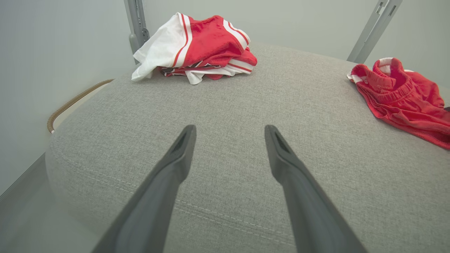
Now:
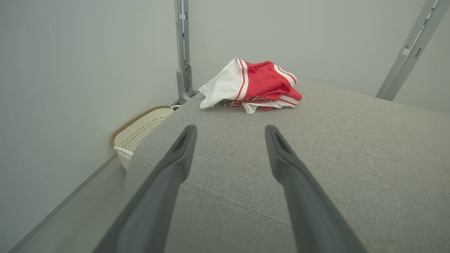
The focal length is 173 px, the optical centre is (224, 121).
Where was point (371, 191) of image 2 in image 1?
[324, 171]
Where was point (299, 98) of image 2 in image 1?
[253, 62]
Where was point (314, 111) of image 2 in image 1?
[271, 78]
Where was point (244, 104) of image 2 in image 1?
[186, 73]
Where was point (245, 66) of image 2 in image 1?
[187, 23]
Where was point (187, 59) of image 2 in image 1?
[142, 22]
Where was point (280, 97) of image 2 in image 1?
[230, 61]
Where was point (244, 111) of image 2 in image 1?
[187, 82]
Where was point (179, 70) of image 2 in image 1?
[132, 35]
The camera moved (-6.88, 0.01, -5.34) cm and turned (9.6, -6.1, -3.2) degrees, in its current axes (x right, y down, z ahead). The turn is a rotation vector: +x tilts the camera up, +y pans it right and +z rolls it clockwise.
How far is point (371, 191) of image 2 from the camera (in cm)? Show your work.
In image 1: (324, 171)
Lens distortion: too large to triangulate
Estimated depth: about 22.4 cm
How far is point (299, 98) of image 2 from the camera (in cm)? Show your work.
In image 1: (253, 62)
Lens distortion: small
Corrected for the turn = (253, 62) rotated by (-9.6, 6.1, 3.2) degrees = (273, 94)
Shift in x = 273 - 299 = -26 px
Pixels from centre = 273 - 224 = 49 px
Depth = (focal length * move right - pixels from centre * move ahead) / shift = (173 * (-6.88) - 49 * (-5.34)) / (-26) = (-1190.24 - (-261.66)) / (-26) = -928.58 / (-26) = 35.7 cm
